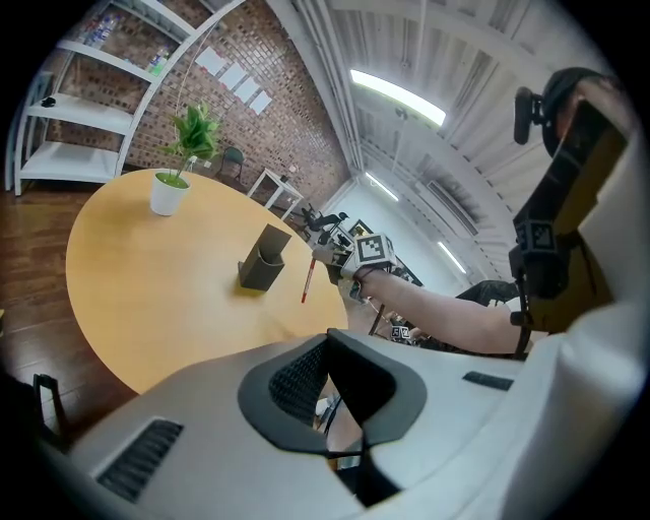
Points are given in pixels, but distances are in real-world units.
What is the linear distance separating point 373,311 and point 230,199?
337.9 centimetres

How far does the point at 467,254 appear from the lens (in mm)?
3135

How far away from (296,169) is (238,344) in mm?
3321

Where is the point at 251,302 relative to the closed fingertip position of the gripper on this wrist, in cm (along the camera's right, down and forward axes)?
(-19.1, 5.4, 23.3)

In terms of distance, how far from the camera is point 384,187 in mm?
3691

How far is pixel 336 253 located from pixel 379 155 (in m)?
3.827

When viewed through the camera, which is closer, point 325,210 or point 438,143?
point 438,143

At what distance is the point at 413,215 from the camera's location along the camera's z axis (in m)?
3.965

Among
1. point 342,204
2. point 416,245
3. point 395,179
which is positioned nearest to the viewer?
point 395,179

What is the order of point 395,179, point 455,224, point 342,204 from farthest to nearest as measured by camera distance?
1. point 342,204
2. point 395,179
3. point 455,224

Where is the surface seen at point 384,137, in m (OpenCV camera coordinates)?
(1.195, -2.500, 2.576)

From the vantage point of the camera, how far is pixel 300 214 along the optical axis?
4500 mm

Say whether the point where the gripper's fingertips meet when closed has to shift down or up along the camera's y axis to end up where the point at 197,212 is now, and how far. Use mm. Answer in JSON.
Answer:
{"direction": "up", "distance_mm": 200}

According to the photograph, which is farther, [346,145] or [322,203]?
[322,203]

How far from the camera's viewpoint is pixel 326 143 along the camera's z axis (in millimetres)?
3007

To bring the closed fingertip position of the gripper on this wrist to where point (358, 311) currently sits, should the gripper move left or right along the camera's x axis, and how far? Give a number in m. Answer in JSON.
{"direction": "right", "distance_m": 0.564}

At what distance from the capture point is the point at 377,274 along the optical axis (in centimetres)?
31.9

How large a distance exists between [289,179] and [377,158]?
2.133 metres

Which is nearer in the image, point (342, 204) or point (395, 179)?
point (395, 179)

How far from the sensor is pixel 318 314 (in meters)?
0.501

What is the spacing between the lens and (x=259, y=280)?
1.226 ft

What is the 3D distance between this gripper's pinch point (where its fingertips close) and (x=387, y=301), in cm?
23.7

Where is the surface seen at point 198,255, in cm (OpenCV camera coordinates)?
(-31.2, -0.6, 30.9)

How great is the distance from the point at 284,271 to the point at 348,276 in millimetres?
308

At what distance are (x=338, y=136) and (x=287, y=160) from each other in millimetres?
1423

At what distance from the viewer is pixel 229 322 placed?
262 millimetres

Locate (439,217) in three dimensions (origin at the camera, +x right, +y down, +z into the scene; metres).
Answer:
(2.570, -0.919, 2.976)
